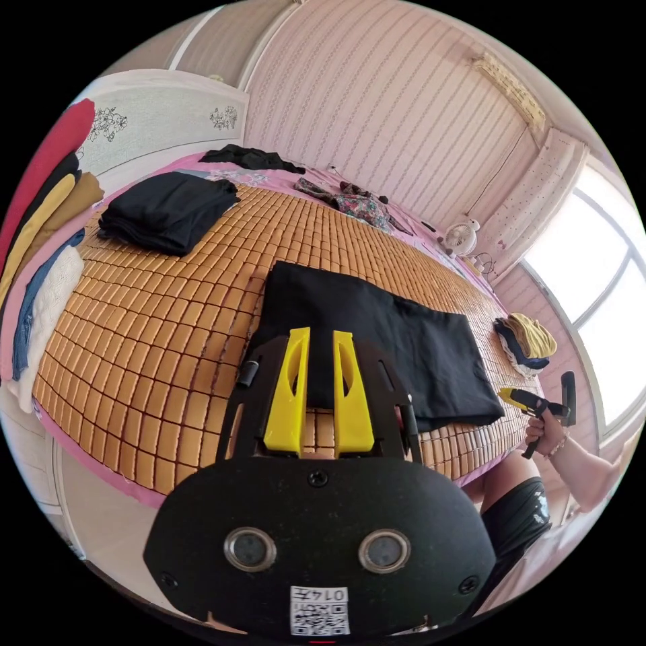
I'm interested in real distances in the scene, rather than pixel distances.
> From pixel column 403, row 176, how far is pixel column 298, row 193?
approx. 137.2 centimeters
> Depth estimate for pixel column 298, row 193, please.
approx. 64.1 centimeters
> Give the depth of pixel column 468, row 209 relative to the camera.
approx. 143.9 centimeters
